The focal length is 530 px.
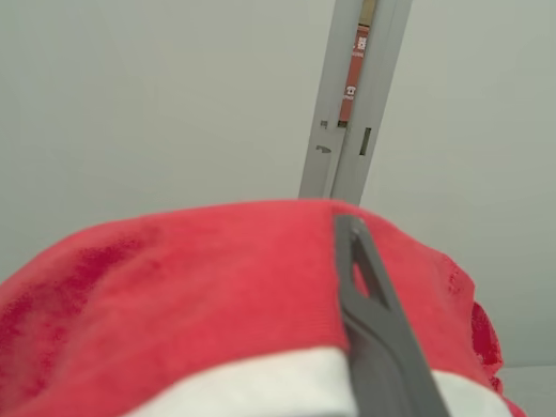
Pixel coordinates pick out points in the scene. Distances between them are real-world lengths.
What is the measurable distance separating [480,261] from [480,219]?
0.215 feet

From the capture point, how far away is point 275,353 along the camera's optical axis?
0.237 ft

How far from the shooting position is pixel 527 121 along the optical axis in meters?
0.64

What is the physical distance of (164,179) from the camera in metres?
0.59

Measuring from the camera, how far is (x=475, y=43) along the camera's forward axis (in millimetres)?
587

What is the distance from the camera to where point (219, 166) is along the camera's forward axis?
1.950ft

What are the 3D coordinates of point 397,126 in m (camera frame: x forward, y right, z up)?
(0.617, 0.143, 0.097)

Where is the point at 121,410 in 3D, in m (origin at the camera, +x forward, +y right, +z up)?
(0.068, -0.020, -0.025)

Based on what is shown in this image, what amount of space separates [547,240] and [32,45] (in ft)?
2.26

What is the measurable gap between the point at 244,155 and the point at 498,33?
1.072 ft

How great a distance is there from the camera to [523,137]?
651 millimetres

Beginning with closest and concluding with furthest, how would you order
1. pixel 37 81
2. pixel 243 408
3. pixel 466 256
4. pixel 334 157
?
pixel 243 408
pixel 37 81
pixel 334 157
pixel 466 256

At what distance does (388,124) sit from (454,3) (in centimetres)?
15.3

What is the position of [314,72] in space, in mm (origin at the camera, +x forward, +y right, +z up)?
(574, 41, 151)

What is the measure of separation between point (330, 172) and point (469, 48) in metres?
0.22

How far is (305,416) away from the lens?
66 mm

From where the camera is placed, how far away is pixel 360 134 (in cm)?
61.7

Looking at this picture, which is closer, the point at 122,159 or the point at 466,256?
the point at 122,159

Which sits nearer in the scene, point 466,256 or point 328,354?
point 328,354

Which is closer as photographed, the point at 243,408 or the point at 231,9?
the point at 243,408

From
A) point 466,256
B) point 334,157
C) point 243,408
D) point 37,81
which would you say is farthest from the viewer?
point 466,256

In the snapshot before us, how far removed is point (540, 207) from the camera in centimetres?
70.4

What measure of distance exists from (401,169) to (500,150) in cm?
13.5
